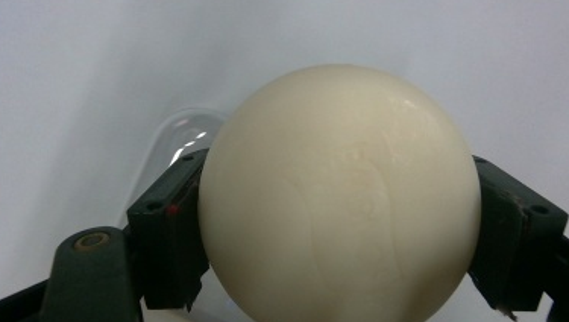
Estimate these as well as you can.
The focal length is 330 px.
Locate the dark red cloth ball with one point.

can't see any dark red cloth ball

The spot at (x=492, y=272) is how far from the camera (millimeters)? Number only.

73

